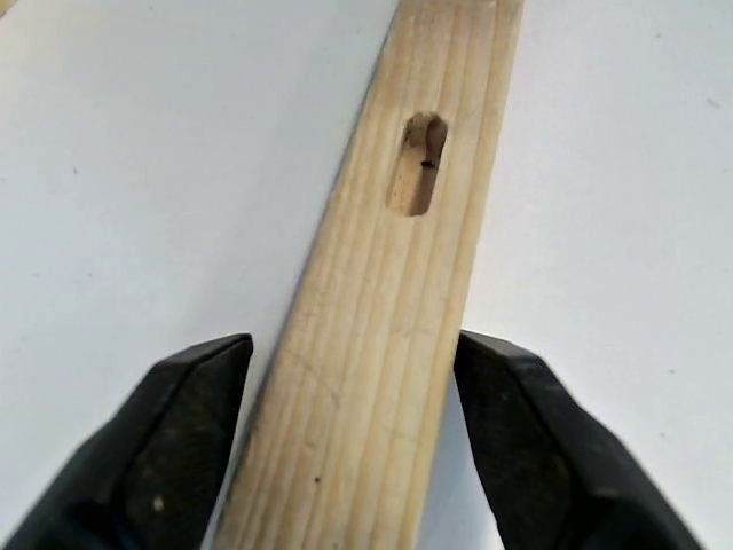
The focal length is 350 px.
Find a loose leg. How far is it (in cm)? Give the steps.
Pixel: (395, 262)
Opposite edges: (308, 262), (467, 294)
Size in the image = √((467 − 308)² + (294 − 262)²) = 162 px
Actual size ≈ 4.3 cm
Distance from the camera = focal length × actual size ÷ size in the image = 350 × 4.3 ÷ 162 = 9.3 cm
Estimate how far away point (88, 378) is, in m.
0.110
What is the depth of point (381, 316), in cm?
8.7
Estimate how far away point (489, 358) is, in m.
0.076
